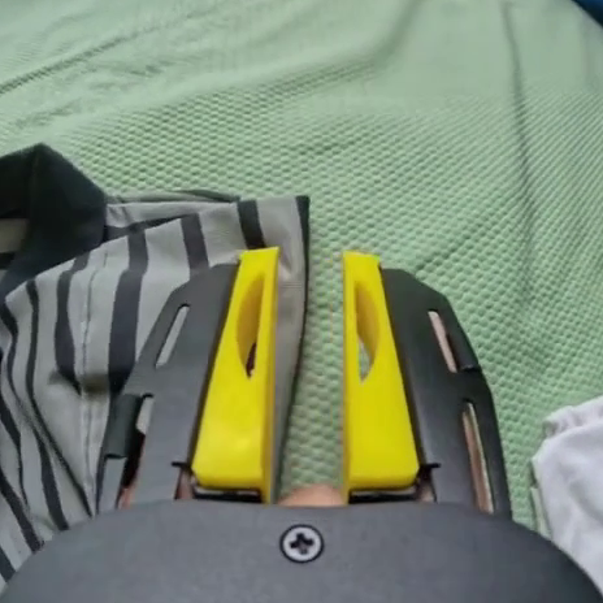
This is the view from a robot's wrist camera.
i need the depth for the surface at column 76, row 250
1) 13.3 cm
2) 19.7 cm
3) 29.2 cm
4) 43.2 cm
2

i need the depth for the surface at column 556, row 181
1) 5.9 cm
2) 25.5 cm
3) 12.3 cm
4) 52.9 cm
2

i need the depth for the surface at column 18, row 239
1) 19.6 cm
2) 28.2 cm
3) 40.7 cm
1

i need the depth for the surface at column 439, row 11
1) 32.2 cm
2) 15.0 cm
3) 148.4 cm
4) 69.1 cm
1

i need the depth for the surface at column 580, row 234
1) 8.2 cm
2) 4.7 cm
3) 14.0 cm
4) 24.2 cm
4

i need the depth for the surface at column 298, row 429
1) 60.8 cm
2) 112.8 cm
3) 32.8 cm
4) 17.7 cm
4

